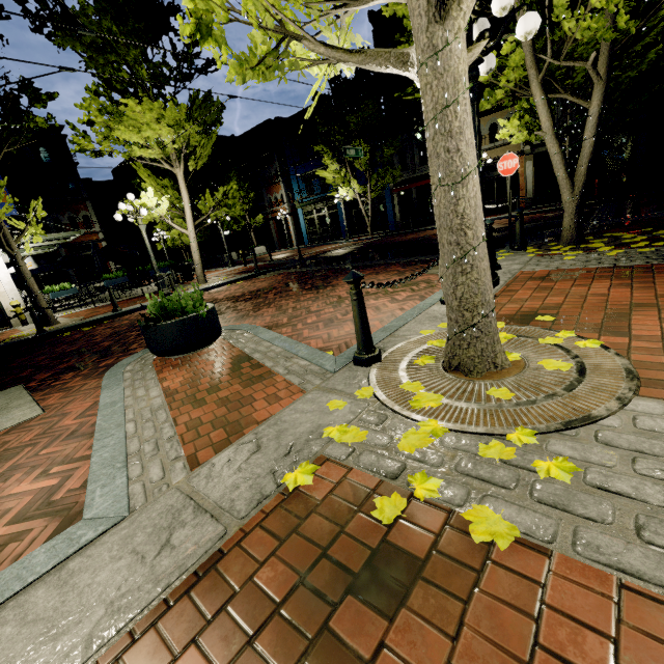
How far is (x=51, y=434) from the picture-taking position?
11.1 ft

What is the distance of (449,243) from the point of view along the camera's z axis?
7.73 ft

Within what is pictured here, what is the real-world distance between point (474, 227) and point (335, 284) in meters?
6.36

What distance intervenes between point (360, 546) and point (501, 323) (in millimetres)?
2785

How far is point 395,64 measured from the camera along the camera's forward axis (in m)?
2.22

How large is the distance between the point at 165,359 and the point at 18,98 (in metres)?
10.7

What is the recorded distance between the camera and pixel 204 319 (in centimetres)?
456

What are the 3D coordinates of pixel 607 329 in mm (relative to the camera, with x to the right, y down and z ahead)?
(2445, -23, 2947)

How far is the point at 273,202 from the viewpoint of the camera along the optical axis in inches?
1390

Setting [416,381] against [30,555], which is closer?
[30,555]

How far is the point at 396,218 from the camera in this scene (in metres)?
27.0

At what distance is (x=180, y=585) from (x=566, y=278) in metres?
5.44

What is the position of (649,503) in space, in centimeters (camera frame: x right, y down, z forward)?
(129, 69, 134)

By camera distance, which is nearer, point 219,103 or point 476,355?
point 476,355

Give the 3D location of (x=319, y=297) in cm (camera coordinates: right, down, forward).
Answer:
(-29, -78, 742)

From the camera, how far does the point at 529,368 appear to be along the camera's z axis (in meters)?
2.49

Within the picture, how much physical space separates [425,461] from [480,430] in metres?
0.41

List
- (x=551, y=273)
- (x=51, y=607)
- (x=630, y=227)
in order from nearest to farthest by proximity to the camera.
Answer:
(x=51, y=607) → (x=551, y=273) → (x=630, y=227)

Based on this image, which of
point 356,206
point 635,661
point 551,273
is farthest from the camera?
point 356,206

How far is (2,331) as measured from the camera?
1202 centimetres

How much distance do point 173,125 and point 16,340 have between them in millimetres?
8045

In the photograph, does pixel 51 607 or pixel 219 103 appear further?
pixel 219 103

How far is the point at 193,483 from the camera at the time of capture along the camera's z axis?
2000mm
